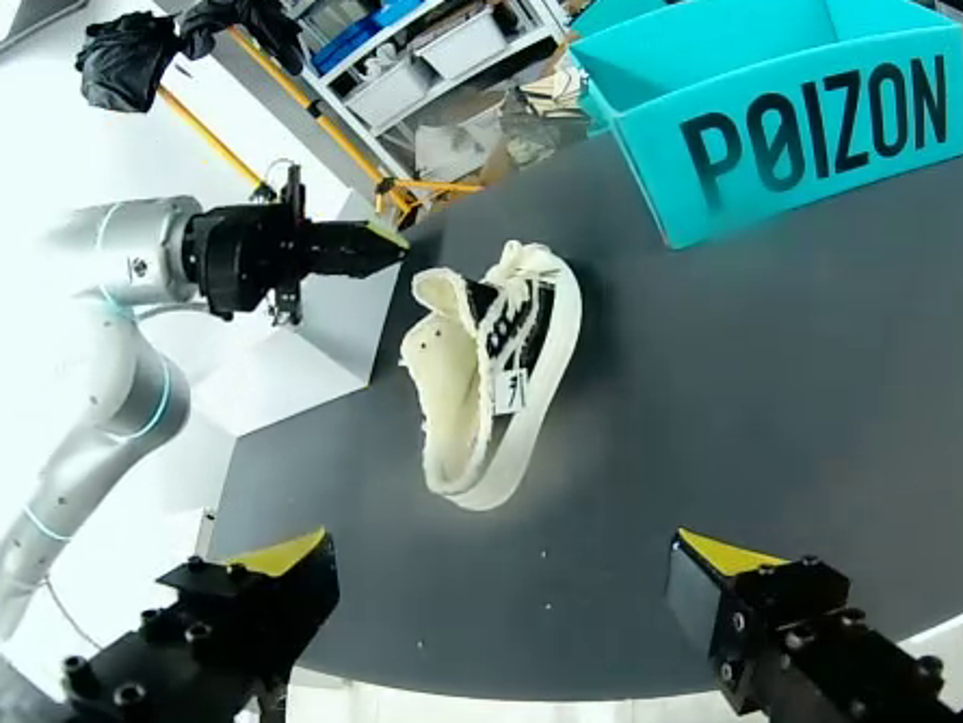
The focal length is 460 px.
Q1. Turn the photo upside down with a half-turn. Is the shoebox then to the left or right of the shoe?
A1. left

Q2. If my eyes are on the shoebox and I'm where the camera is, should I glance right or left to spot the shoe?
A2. left

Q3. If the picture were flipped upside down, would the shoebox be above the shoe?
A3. no

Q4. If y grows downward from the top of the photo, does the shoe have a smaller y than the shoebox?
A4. no

